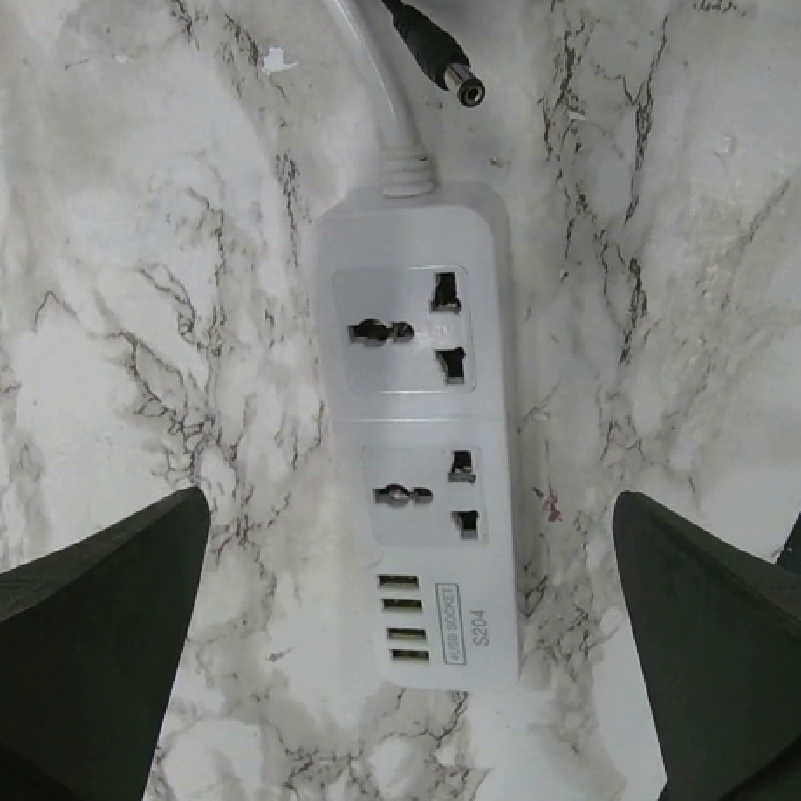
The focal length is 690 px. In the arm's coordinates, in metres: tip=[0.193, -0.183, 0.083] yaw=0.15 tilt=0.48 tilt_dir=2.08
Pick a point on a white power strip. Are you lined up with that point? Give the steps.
White power strip: pixel (409, 280)
Going straight down, the gripper lands at: (442, 428)
Offset right in the image ≈ -0.008 m
Offset up in the image ≈ 0.041 m
Image right, in the arm's axes = (cos(yaw), sin(yaw)) = (cos(0.15), sin(0.15)) = (0.989, 0.149)
Image up, in the arm's axes = (-sin(yaw), cos(yaw)) = (-0.149, 0.989)
Move = offset right × image right + offset up × image up = -0.008 × (0.989, 0.149) + 0.041 × (-0.149, 0.989) = (-0.014, 0.039) m
Goal = tip + move = (0.193, -0.183) + (-0.014, 0.039) = (0.179, -0.144) m
Length of the move = √((-0.014)² + 0.039²) = 0.041 m
Lined up (within 0.02 m)? 0.041 ≥ 0.02, so no
